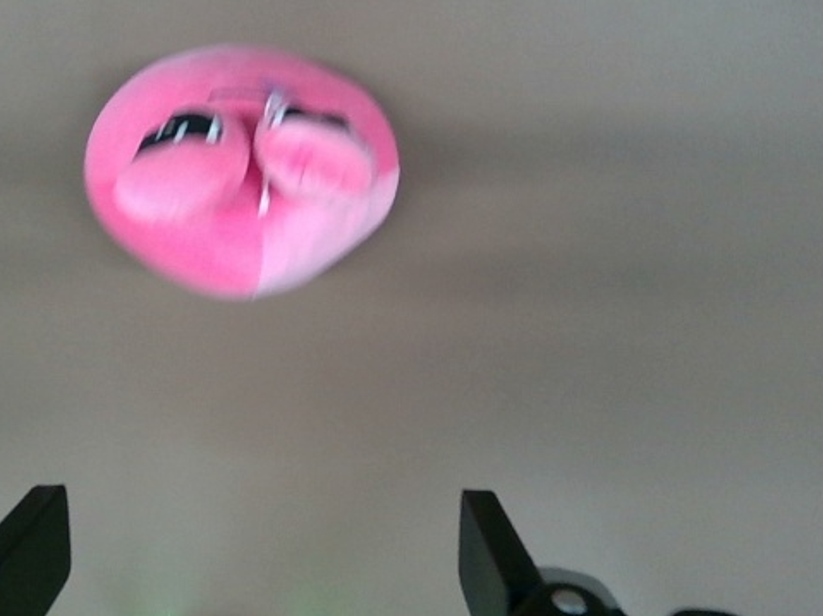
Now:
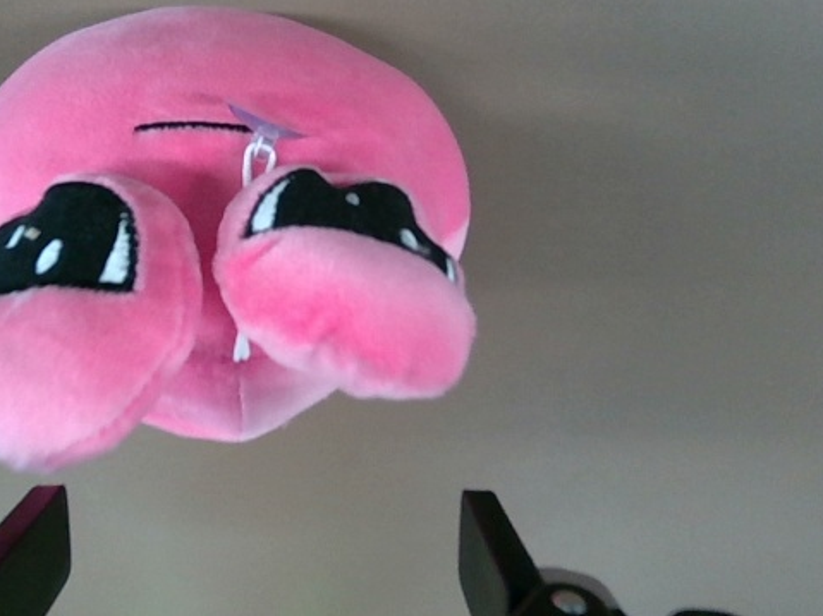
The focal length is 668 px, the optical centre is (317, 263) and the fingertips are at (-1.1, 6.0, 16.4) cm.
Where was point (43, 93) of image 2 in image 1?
[154, 83]
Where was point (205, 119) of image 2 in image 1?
[246, 87]
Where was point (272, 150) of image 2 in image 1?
[280, 97]
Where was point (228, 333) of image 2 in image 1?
[261, 196]
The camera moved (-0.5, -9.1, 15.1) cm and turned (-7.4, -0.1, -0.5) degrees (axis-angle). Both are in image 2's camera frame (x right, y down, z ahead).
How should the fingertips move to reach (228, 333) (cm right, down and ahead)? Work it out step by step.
Match in image 1: (261, 196)
Lens distortion: small
With the camera's turn undone = (261, 196) rotated by (7.4, 0.1, 0.5) degrees = (262, 107)
Shift in y = 107 - 333 = -226 px
Pixels from centre = 107 - 263 = -156 px
Depth = (focal length * move down - pixels from centre * move ahead) / shift = (668 * (-9.1) - (-156) * 15.1) / (-226) = (-6078.8 - (-2355.6)) / (-226) = -3723.2 / (-226) = 16.5 cm
Right of the camera = (x - centre x) * depth / focal length = (228 - 317) * 16.5 / 668 = -2.2 cm
Down from the camera = (y - centre y) * depth / focal length = (333 - 263) * 16.5 / 668 = 1.7 cm
Offset = (right, down, depth) - fingertips = (-2.2, 1.7, 16.5) - (-1.1, 6.0, 16.4) = (-1.1, -4.3, 0.1) cm
Would the fingertips close on that exact spot? no
